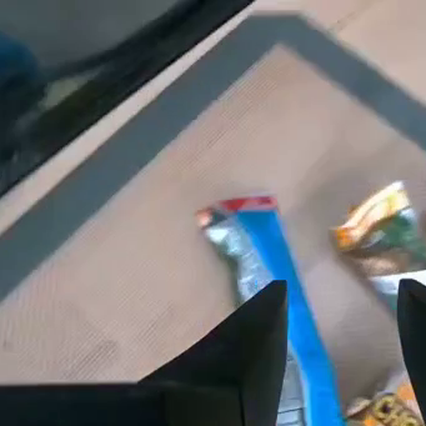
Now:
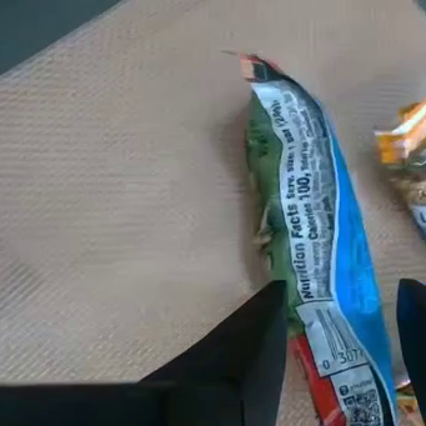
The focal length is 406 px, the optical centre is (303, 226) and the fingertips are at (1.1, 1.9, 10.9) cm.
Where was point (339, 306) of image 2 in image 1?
[298, 361]
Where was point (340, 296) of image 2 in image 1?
[299, 354]
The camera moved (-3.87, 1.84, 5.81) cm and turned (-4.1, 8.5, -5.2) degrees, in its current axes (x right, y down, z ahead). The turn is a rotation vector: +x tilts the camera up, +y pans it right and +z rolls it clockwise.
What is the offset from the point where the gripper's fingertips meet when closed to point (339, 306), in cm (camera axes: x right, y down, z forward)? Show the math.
Same point in image 1: (298, 361)
Lens distortion: small
Without the rotation = (298, 361) rotated by (4.1, -8.5, 5.2) degrees = (227, 327)
Disparity in x = 227 - 339 = -112 px
Pixels from centre = 227 - 303 = -76 px
Depth = (focal length * move right - pixels from centre * move ahead) / disparity = (406 * (-3.87) - (-76) * 5.81) / (-112) = (-1571.22 - (-441.56)) / (-112) = -1129.66 / (-112) = 10.1 cm
Right of the camera = (x - centre x) * depth / focal length = (339 - 303) * 10.1 / 406 = 0.9 cm
Down from the camera = (y - centre y) * depth / focal length = (306 - 226) * 10.1 / 406 = 2.0 cm
From the fingertips = (right, down, depth) - fingertips = (0.9, 2.0, 10.1) - (1.1, 1.9, 10.9) = (-0.2, 0.1, -0.8) cm
Between the fingers? yes
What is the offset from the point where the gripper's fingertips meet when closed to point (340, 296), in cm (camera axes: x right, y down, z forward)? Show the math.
Same point in image 1: (299, 354)
Lens distortion: small
Without the rotation = (299, 354) rotated by (4.1, -8.5, 5.2) degrees = (229, 321)
Disparity in x = 229 - 340 = -111 px
Pixels from centre = 229 - 303 = -74 px
Depth = (focal length * move right - pixels from centre * move ahead) / disparity = (406 * (-3.87) - (-74) * 5.81) / (-111) = (-1571.22 - (-429.94)) / (-111) = -1141.28 / (-111) = 10.3 cm
Right of the camera = (x - centre x) * depth / focal length = (340 - 303) * 10.3 / 406 = 0.9 cm
Down from the camera = (y - centre y) * depth / focal length = (296 - 226) * 10.3 / 406 = 1.8 cm
From the fingertips = (right, down, depth) - fingertips = (0.9, 1.8, 10.3) - (1.1, 1.9, 10.9) = (-0.2, -0.1, -0.6) cm
Between the fingers? yes
